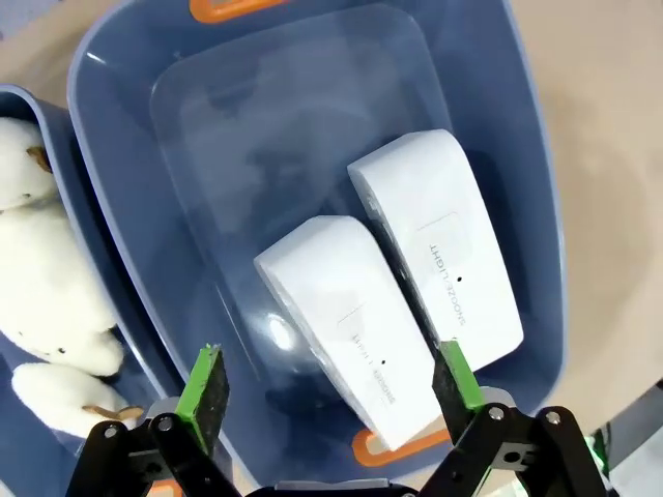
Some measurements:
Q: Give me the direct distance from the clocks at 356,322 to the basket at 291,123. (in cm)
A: I get 12.5 cm.
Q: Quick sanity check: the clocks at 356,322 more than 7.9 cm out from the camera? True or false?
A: True
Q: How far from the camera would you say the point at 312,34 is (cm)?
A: About 20.6 cm.
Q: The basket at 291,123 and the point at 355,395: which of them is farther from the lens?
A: The basket at 291,123 is further away.
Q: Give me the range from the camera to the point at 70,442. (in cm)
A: 25.1 cm.
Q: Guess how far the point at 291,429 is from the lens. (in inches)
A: 9.8 in or so.
